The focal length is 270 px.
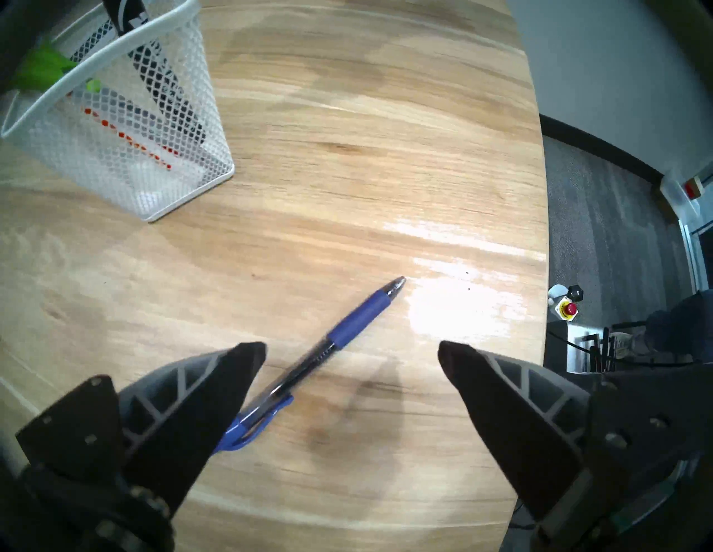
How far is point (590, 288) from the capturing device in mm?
1006

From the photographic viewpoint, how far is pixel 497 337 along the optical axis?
156 mm

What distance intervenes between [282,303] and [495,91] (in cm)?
26.0

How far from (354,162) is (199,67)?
0.11 m

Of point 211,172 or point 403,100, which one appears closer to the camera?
point 211,172

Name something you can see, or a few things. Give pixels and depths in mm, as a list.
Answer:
- pen [327,347]: 139 mm

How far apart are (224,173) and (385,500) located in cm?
21.2

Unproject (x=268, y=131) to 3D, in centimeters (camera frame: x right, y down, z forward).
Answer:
(-6.3, -10.4, 18.7)

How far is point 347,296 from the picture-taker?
0.16 metres

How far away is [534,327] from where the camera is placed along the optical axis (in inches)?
6.26

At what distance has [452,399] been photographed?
0.14 meters

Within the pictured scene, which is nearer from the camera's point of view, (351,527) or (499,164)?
(351,527)

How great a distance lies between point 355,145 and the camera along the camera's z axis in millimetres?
189

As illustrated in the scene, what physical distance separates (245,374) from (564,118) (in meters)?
1.69

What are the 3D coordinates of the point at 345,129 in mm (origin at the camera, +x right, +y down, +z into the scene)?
(-7, -106, 193)

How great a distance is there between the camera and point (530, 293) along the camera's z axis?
0.544 feet

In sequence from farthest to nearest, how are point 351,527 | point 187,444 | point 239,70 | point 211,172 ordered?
point 239,70 > point 211,172 > point 351,527 > point 187,444

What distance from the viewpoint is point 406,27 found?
243 mm
